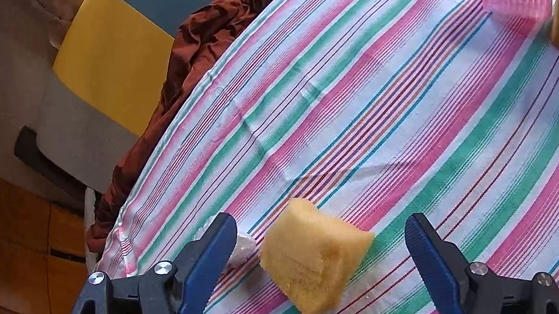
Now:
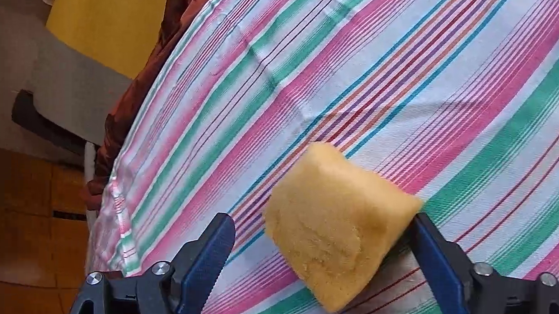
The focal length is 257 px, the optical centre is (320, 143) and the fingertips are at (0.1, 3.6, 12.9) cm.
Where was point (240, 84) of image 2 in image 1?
[236, 150]
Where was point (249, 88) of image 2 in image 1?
[244, 155]
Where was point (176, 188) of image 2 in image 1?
[183, 234]
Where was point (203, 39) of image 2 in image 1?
[204, 108]
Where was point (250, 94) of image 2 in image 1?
[245, 159]
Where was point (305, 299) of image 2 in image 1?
out of view
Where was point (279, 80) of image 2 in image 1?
[267, 149]
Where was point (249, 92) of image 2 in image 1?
[244, 158]
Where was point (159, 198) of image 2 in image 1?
[166, 242]
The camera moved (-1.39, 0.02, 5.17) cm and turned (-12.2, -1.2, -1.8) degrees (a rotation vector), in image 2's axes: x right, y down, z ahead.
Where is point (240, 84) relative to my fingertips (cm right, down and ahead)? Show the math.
Same point in image 1: (236, 150)
Lens distortion: small
With the camera's turn undone = (236, 150) rotated by (12.2, 1.2, 1.8) degrees = (241, 92)
Disparity in y = 92 − 84 = 8 px, too small to triangulate
Depth ≈ 20.5 cm
Right of the camera ≈ -6.7 cm
Down from the camera ≈ -5.0 cm
From the fingertips = (right, down, depth) − fingertips = (-6.7, -5.0, 20.5) − (0.1, 3.6, 12.9) = (-6.8, -8.6, 7.6) cm
Between the fingers? no
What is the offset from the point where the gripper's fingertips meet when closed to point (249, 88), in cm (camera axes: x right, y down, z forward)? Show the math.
Same point in image 1: (244, 155)
Lens distortion: too large to triangulate
Depth ≈ 19.7 cm
Right of the camera ≈ -5.7 cm
Down from the camera ≈ -4.4 cm
From the fingertips = (right, down, depth) − fingertips = (-5.7, -4.4, 19.7) − (0.1, 3.6, 12.9) = (-5.8, -8.0, 6.8) cm
Between the fingers? no
